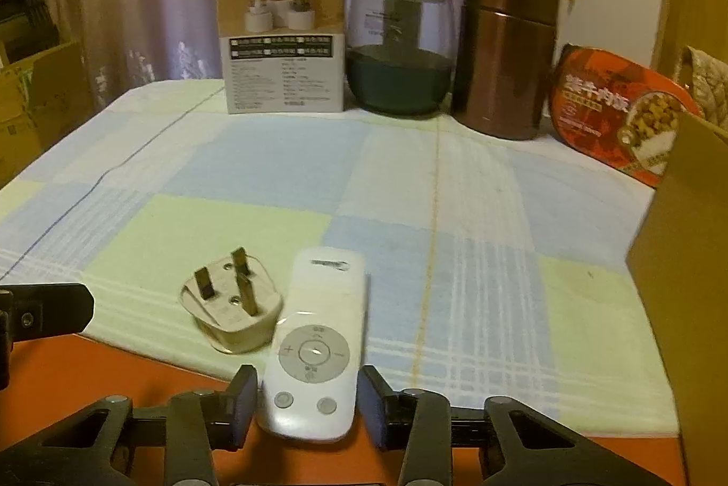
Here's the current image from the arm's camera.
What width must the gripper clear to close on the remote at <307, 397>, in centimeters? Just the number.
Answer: 4.0
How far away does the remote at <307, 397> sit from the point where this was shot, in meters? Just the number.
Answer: 0.157
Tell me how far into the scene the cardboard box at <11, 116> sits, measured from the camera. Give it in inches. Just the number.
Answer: 29.7
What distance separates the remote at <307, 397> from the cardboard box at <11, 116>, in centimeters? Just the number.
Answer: 107.7
